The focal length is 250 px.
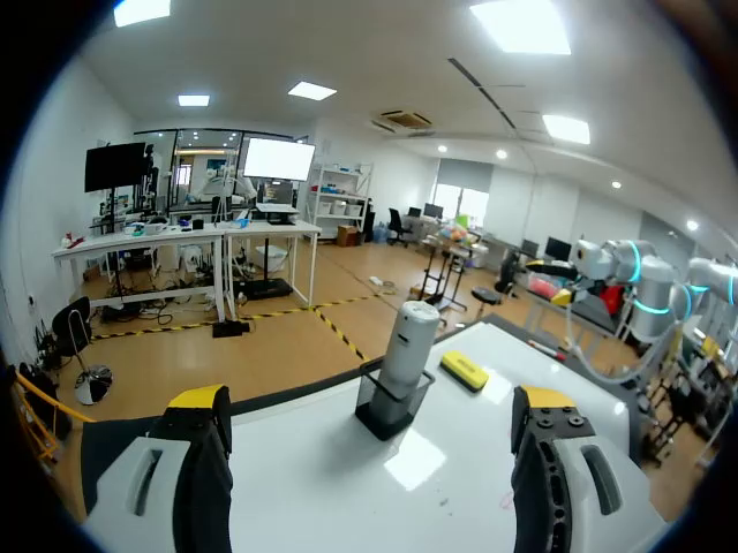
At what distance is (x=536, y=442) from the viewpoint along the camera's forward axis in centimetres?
4.8

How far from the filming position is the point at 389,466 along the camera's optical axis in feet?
0.853

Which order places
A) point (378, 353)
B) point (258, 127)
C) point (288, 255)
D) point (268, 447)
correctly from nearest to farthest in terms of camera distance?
point (268, 447) → point (378, 353) → point (288, 255) → point (258, 127)

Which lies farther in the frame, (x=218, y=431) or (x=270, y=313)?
(x=270, y=313)

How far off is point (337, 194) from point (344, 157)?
3.056 ft

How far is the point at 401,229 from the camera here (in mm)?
5351

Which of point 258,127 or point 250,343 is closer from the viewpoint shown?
point 250,343

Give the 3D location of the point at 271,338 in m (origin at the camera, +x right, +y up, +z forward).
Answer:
(-0.765, -0.393, 1.670)

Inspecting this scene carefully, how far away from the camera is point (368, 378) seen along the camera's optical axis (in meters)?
0.292

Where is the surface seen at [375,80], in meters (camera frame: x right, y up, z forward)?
(0.006, 2.518, 2.209)

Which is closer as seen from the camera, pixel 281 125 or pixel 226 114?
pixel 226 114

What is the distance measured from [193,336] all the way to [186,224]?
2.799 ft

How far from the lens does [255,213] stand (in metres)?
2.052

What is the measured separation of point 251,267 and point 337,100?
9.345 ft

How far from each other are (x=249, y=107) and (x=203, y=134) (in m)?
1.412

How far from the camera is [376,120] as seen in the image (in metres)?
3.815

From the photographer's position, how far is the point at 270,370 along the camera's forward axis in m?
1.373

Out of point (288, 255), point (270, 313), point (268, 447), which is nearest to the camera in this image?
point (268, 447)

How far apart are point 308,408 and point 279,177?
2.095m

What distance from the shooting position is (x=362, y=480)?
23.2cm

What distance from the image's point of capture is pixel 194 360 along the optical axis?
48.11 inches

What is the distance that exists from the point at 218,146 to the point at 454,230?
16.920ft

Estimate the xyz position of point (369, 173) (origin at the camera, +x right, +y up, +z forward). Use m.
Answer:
(-0.109, 2.326, 4.706)
